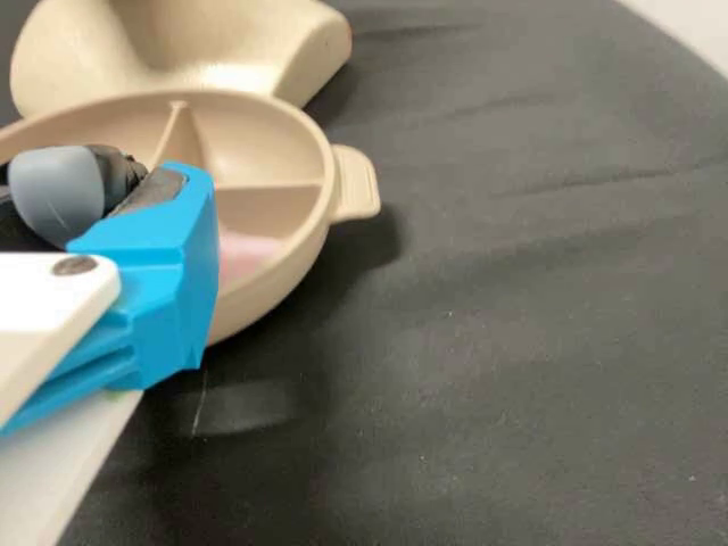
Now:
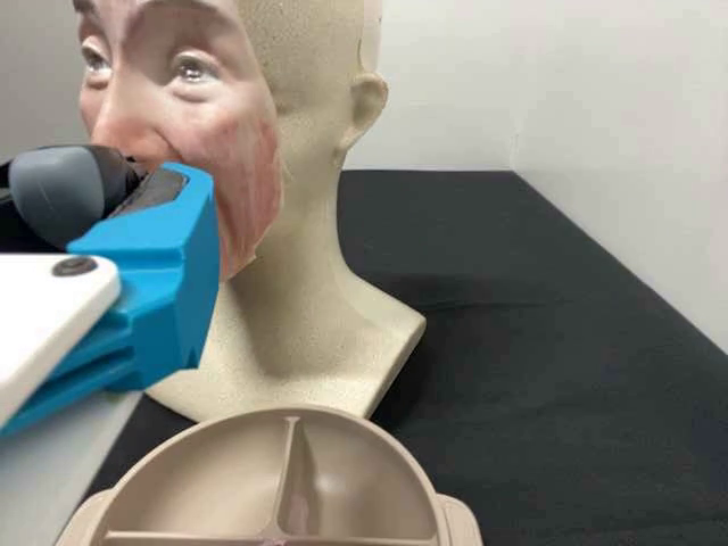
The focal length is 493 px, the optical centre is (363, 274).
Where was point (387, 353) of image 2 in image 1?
[289, 37]
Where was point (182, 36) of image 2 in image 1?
out of view
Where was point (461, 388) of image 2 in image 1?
[388, 97]
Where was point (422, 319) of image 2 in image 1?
[340, 17]
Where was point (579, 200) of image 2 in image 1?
out of view
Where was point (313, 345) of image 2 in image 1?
[197, 27]
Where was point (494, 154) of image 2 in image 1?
out of view
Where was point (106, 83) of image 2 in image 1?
out of view
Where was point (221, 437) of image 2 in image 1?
[97, 124]
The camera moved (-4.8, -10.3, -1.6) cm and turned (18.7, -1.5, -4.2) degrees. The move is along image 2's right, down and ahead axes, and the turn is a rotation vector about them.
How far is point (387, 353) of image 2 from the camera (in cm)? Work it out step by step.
Match in image 1: (289, 37)
Lens distortion: small
Without the rotation = (289, 37) rotated by (-18.7, 1.5, 4.2) degrees = (319, 210)
Parallax in y = 210 - 353 = -143 px
Pixels from centre = 210 - 274 = -64 px
Depth = (focal length × move down - pixels from centre × move ahead) / parallax = (493 × (-10.3) - (-64) × (-1.6)) / (-143) = (-5077.9 - 102.4) / (-143) = -5180.3 / (-143) = 36.2 cm
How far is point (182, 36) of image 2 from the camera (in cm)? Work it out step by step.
Match in image 1: out of view, so can't triangulate
Depth ≈ 23.3 cm
